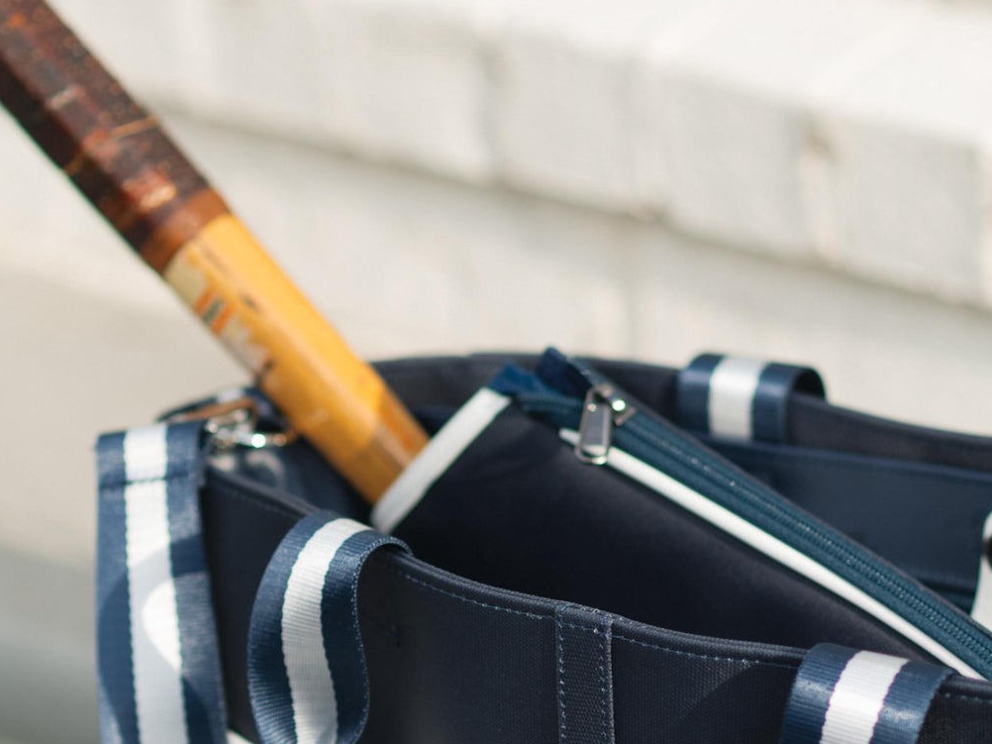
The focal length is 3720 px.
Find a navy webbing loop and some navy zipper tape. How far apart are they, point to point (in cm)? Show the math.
Navy webbing loop: at (741, 397), depth ≈ 112.1 cm
Navy zipper tape: at (766, 513), depth ≈ 104.4 cm
Offset across the image ≈ 4.0 cm
Depth offset = 112.1 − 104.4 = 7.7 cm
Straight-line distance = √(offset across the image² + depth offset²) = √(4.0² + 7.7²) = 8.7 cm
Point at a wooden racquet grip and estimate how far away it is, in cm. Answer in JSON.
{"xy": [120, 159], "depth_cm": 111.1}
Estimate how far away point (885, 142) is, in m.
1.495
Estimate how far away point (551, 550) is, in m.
1.084
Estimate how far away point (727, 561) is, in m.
1.048
